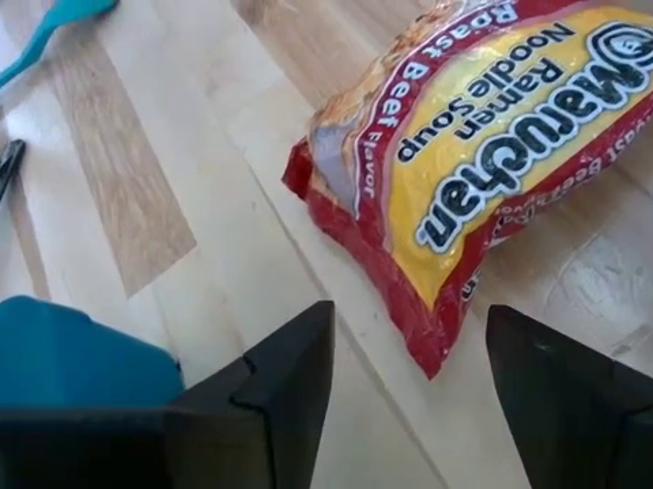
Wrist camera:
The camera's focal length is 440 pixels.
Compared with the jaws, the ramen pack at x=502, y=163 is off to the right.
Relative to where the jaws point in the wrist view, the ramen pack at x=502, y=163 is 34 millimetres up.
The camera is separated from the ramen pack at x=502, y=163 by 121 millimetres.
